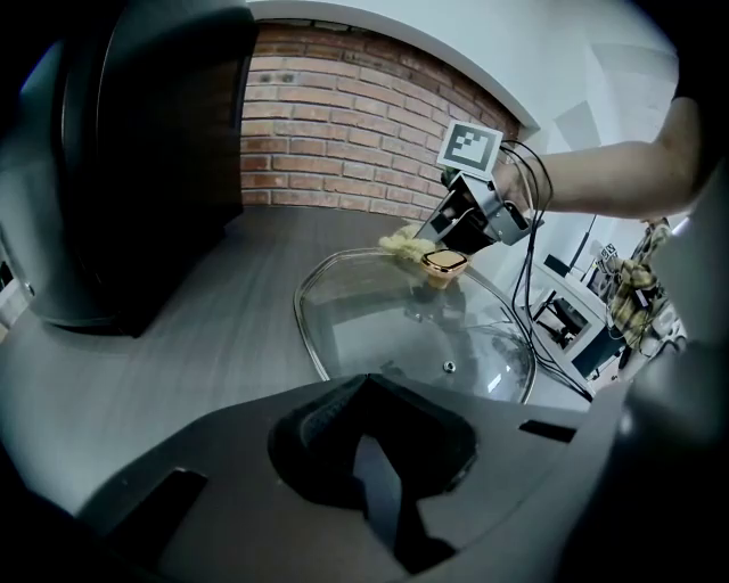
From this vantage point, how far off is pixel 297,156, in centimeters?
46.6 cm
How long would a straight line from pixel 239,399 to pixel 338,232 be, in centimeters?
36.7 cm
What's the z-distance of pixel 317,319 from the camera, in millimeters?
169 mm
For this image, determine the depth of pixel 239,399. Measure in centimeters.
9.4 cm
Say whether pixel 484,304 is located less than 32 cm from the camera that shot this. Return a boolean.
true
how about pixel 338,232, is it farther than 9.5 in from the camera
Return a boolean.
true
